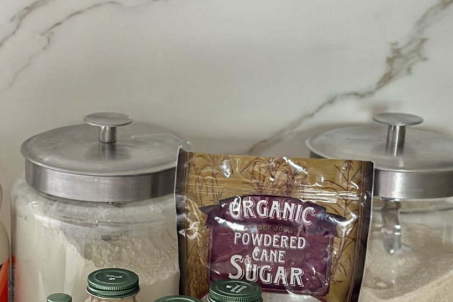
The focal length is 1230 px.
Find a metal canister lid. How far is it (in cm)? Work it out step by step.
Location: (102, 160)
Edges: (25, 161), (175, 159)
Apparent size = √((175 − 25)² + (161 − 159)²) = 150 px
Actual size ≈ 13.4 cm
Distance = focal length × actual size ÷ apparent size = 1230 × 13.4 ÷ 150 = 109.9 cm
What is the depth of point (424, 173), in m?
1.065
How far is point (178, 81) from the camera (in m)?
1.195
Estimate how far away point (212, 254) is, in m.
1.094
